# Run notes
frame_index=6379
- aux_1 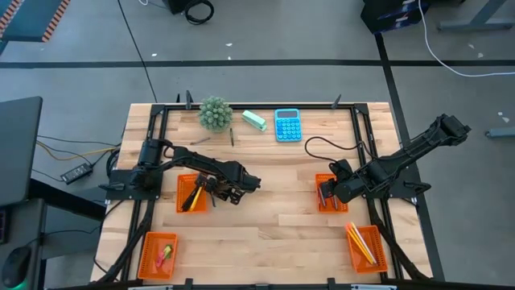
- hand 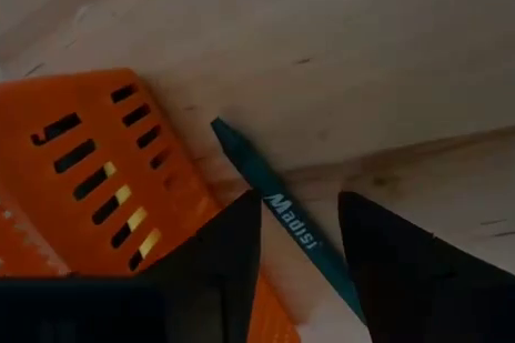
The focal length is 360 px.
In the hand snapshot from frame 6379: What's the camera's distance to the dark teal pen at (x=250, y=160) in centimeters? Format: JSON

{"value_cm": 10.4}

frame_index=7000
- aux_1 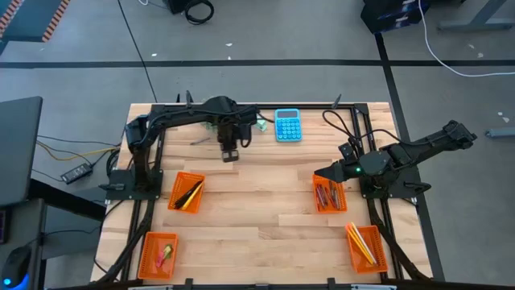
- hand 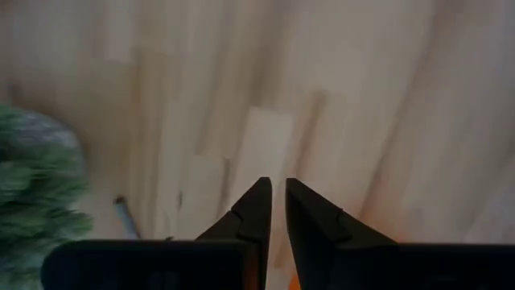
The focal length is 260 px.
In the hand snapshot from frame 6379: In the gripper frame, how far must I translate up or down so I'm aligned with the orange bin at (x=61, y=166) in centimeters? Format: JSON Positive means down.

{"down_cm": -2.6}

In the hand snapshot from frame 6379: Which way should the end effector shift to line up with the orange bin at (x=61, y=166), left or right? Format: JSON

{"value": "left"}

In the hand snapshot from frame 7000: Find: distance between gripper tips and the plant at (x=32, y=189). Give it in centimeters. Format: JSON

{"value_cm": 13.8}

